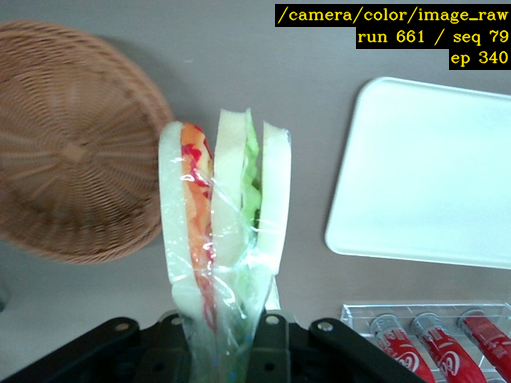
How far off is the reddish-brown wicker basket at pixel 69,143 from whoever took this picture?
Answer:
From the lens, the reddish-brown wicker basket at pixel 69,143 is about 40.0 centimetres away.
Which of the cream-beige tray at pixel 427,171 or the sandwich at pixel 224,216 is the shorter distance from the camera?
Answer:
In the comparison between the cream-beige tray at pixel 427,171 and the sandwich at pixel 224,216, the closer to the camera is the sandwich.
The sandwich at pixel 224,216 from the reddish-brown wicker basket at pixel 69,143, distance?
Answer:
The direct distance between the sandwich at pixel 224,216 and the reddish-brown wicker basket at pixel 69,143 works out to 37.1 centimetres.
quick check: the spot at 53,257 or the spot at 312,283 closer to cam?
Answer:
Of the spot at 53,257 and the spot at 312,283, the one in front from the camera's view is the spot at 53,257.
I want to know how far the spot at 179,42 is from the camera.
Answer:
The camera's distance to the spot at 179,42 comes out to 37.5 centimetres.
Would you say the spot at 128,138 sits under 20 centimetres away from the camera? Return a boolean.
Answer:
false
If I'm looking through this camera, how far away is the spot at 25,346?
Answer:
Along the camera's viewing axis, the spot at 25,346 is 54.4 centimetres out.
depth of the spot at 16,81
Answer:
The spot at 16,81 has a depth from the camera of 37.0 centimetres.
